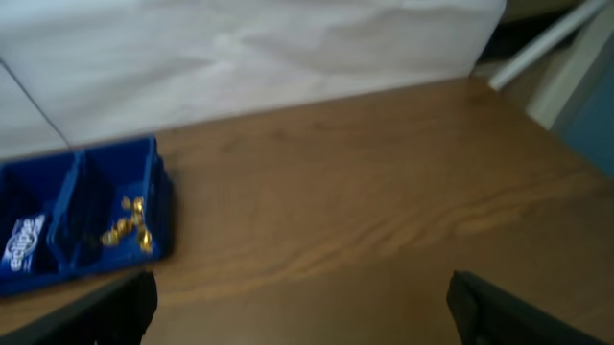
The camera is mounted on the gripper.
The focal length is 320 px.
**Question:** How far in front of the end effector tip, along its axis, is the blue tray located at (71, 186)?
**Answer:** That'd be 24.1cm.

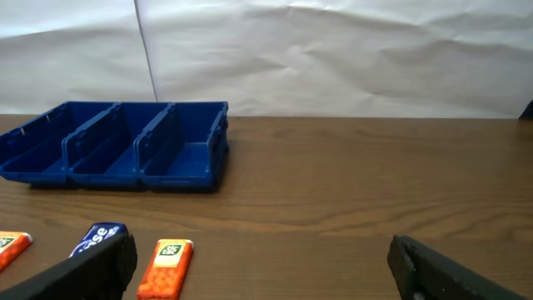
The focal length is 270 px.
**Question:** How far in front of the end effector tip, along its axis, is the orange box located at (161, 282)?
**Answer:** That'd be 8.7cm.

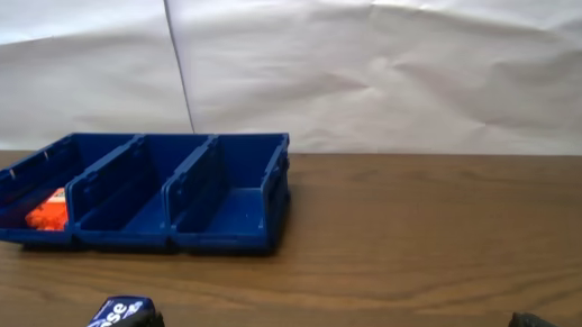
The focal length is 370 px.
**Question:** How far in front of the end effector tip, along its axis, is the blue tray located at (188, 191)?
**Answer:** That'd be 26.7cm.

